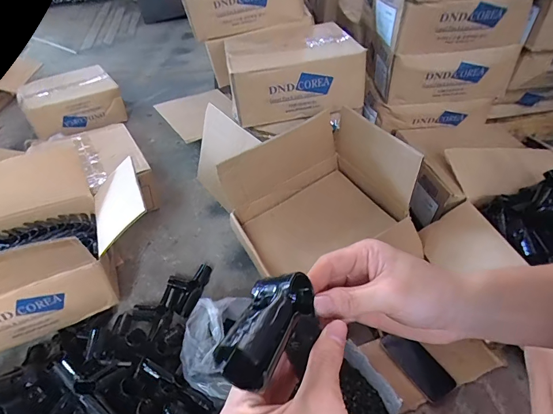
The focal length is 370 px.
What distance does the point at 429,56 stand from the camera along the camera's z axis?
0.87 m

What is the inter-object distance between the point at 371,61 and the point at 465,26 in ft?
1.06

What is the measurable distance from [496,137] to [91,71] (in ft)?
5.20

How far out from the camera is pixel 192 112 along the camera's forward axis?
1331 mm

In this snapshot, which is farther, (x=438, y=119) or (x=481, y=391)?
(x=438, y=119)

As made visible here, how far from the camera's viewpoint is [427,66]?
2.945ft

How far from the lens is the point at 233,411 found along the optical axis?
0.21 m

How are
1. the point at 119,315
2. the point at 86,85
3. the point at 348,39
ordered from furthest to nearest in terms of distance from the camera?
the point at 86,85
the point at 348,39
the point at 119,315

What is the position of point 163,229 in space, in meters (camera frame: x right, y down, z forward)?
(-0.321, 0.063, 1.060)

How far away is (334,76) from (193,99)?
0.72 metres

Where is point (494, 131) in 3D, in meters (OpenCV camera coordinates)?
(0.636, -0.221, 1.085)

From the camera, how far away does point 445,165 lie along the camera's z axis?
0.88 meters

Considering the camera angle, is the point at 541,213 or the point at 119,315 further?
the point at 119,315

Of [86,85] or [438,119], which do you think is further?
[86,85]

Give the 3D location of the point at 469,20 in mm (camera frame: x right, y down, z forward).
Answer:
(427, -414, 823)

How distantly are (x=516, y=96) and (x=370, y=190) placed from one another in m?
0.51

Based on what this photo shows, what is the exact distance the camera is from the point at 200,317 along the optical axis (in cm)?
70.0

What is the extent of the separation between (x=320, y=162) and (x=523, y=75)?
21.75 inches

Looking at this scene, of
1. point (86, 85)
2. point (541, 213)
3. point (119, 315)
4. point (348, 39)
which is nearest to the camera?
point (541, 213)

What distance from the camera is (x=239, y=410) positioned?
214 millimetres

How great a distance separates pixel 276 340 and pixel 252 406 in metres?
0.04

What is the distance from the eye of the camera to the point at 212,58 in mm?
1166

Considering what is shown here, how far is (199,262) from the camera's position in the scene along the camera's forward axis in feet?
3.15
